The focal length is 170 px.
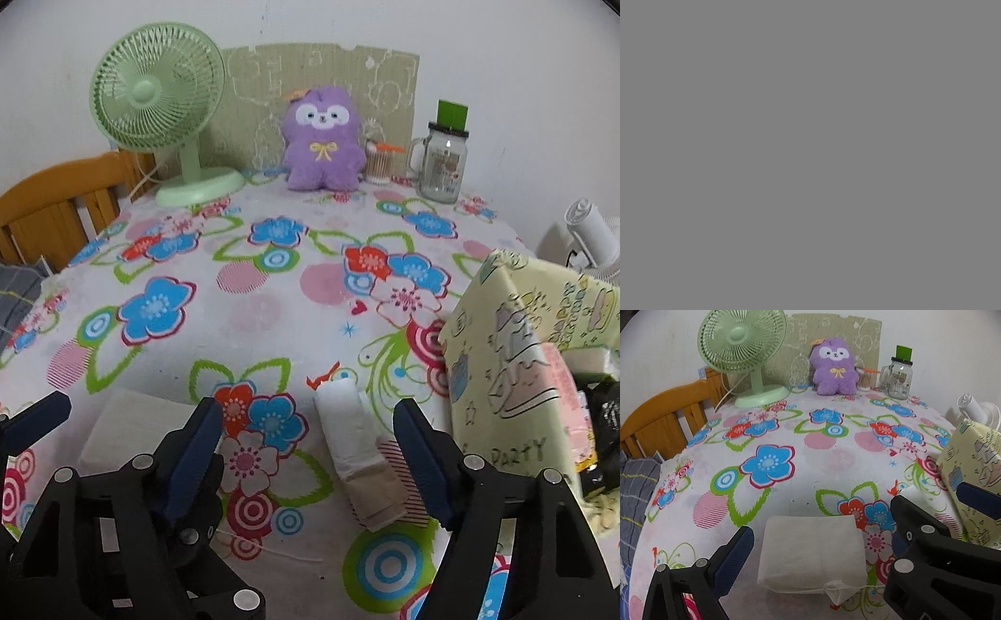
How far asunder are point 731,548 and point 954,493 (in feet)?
0.833

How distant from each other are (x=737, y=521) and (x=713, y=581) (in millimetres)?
120

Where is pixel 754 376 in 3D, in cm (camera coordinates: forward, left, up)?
(43.1, 16.9, 26.3)

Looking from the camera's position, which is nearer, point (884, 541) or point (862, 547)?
point (862, 547)

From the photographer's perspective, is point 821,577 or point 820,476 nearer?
point 821,577

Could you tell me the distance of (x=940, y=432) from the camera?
0.314 meters

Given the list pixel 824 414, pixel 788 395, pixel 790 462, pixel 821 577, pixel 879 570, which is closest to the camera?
pixel 821 577

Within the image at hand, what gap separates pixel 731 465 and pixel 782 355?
18.19 inches

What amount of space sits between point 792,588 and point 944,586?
0.109 metres

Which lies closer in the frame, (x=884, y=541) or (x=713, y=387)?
(x=884, y=541)

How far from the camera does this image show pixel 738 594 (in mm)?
109

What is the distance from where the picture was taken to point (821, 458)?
0.244m

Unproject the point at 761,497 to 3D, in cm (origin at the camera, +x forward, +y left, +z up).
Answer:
(19.4, 5.9, -3.9)

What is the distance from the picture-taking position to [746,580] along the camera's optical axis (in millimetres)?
120

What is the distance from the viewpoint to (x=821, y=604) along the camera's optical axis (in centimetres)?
10.3

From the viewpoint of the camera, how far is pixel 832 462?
237 mm

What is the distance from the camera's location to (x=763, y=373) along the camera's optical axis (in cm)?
53.6

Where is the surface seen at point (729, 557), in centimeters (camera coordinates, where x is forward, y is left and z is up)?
(7.3, 4.5, -4.8)

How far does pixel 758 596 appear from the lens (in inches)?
4.28

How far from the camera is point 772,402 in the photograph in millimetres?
444

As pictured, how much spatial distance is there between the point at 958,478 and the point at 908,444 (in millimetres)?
128

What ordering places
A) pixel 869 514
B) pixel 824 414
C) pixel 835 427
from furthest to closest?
pixel 824 414
pixel 835 427
pixel 869 514

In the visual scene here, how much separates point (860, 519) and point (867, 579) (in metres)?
0.066
